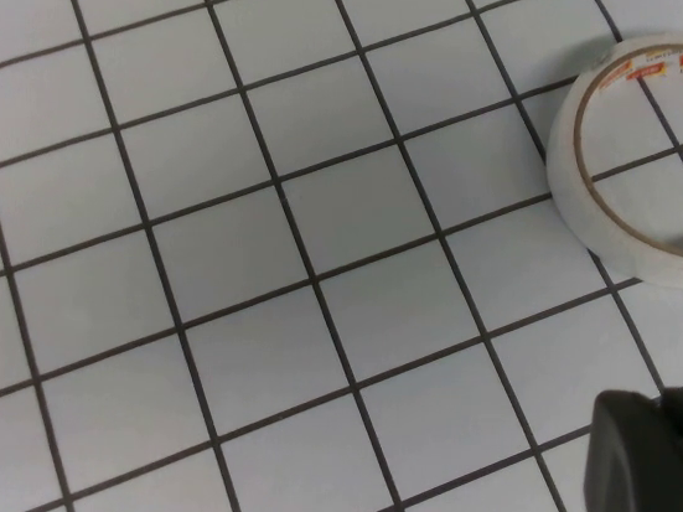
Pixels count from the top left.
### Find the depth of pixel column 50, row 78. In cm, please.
30.6 cm

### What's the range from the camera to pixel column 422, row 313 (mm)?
274 mm

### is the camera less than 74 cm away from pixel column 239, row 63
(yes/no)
Yes

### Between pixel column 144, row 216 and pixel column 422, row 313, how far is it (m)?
0.110 m

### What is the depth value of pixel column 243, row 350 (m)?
0.269 m

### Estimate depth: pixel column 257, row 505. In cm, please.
25.2 cm

